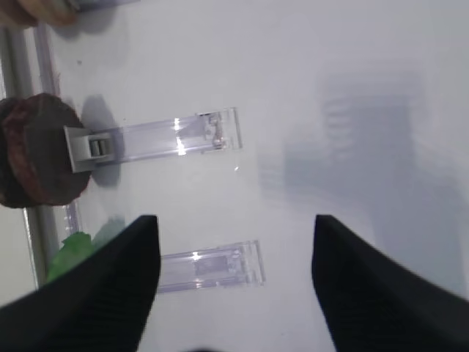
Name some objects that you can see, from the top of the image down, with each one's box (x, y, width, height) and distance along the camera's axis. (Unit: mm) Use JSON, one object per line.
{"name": "tan round object", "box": [0, 0, 37, 28], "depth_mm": 271}
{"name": "clear plastic strip", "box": [34, 23, 47, 212], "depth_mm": 342}
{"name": "dark brown round object", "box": [2, 93, 89, 112], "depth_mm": 258}
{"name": "dark brown round object", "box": [0, 98, 37, 110], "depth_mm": 268}
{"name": "clear plastic strip", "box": [97, 108, 144, 58], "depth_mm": 327}
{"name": "green plastic object", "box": [46, 232, 49, 50], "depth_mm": 293}
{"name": "clear plastic strip", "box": [158, 241, 107, 52], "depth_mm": 330}

